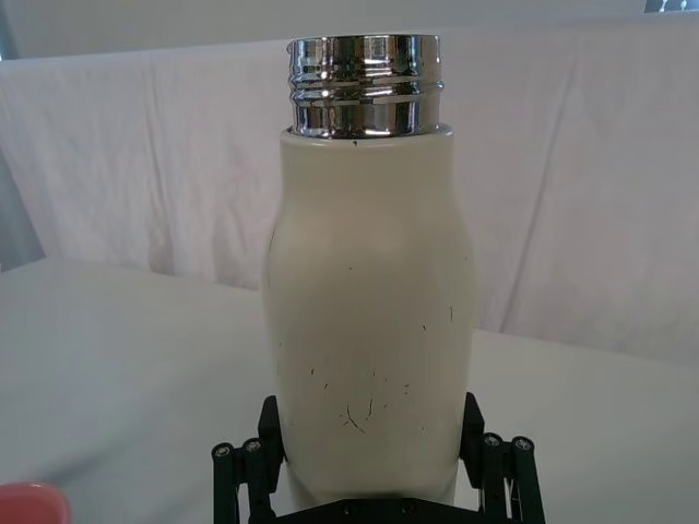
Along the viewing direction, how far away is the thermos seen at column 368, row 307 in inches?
4.4 inches.
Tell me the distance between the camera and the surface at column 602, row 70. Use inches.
15.6 inches.
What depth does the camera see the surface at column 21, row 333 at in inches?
19.3 inches.
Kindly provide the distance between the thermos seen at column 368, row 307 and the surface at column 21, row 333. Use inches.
21.4 inches.
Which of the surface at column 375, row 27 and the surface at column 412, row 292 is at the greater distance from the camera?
The surface at column 375, row 27.
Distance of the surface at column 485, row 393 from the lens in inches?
14.9 inches.
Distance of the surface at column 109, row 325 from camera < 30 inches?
Yes.
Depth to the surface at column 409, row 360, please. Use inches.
4.8 inches.
